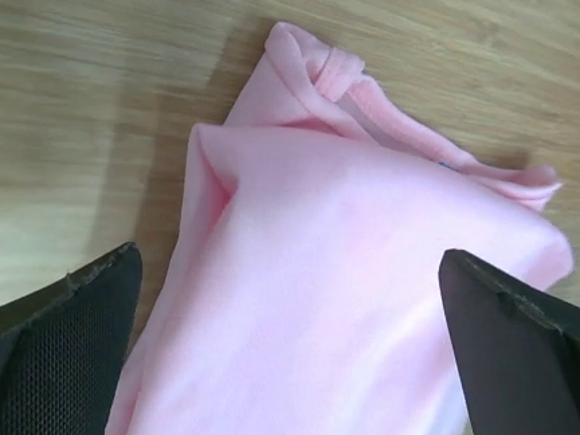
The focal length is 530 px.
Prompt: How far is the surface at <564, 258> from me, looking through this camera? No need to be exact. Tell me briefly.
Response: 29 cm.

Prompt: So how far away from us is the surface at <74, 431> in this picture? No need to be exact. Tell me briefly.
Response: Looks like 11 cm.

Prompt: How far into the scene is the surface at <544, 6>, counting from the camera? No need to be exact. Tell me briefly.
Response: About 27 cm from the camera.

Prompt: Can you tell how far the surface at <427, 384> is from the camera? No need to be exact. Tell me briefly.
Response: 27 cm or so.

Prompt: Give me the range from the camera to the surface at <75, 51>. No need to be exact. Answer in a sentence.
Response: I'd say 16 cm.

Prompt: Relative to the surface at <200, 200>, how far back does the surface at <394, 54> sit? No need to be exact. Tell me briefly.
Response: 6 cm, approximately.

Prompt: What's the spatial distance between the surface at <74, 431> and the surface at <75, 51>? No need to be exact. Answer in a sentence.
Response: I'd say 11 cm.

